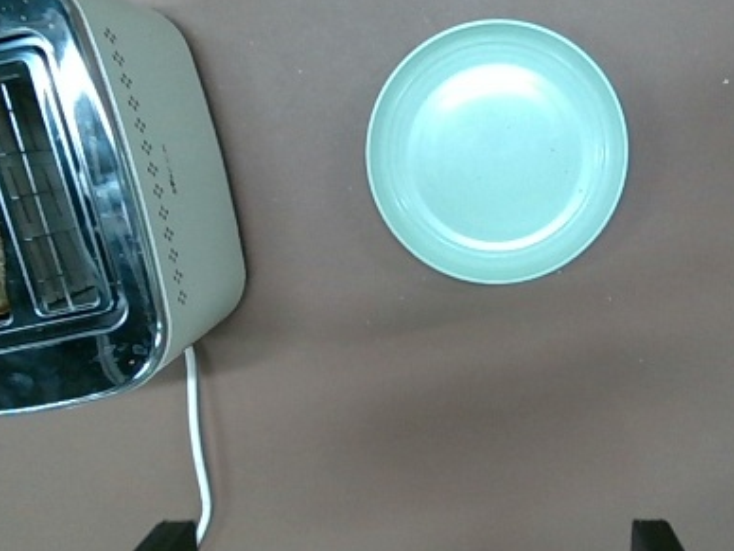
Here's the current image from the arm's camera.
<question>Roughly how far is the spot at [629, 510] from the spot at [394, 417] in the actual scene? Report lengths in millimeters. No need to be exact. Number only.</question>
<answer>219</answer>
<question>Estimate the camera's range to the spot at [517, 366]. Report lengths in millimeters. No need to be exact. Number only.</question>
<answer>601</answer>
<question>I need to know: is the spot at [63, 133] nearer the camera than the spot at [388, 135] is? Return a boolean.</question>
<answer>true</answer>
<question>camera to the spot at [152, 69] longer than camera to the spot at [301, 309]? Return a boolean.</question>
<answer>false</answer>
